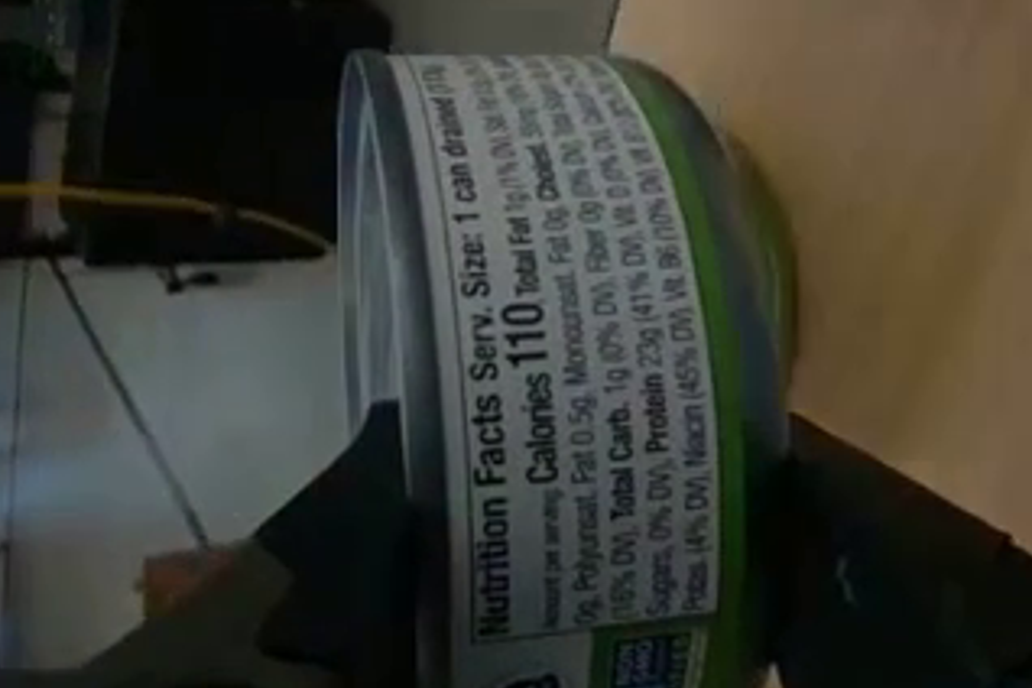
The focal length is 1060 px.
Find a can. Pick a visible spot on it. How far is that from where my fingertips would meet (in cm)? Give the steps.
Where the fingertips would meet: pixel (623, 459), depth ≈ 11.0 cm
Can: pixel (559, 254), depth ≈ 8.8 cm
Forward = object depth - fingertip depth = 8.8 - 11.0 = -2.2 cm
Right of the fingertips ≈ -0.7 cm
Down from the fingertips ≈ -2.1 cm
Straight-line distance = √(forward² + right² + down²) = √((-2.2)² + (-0.7)² + (-2.1)²) = 3.1 cm
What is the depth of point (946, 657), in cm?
6.5
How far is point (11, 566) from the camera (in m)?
5.181
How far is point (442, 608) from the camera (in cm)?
8.4
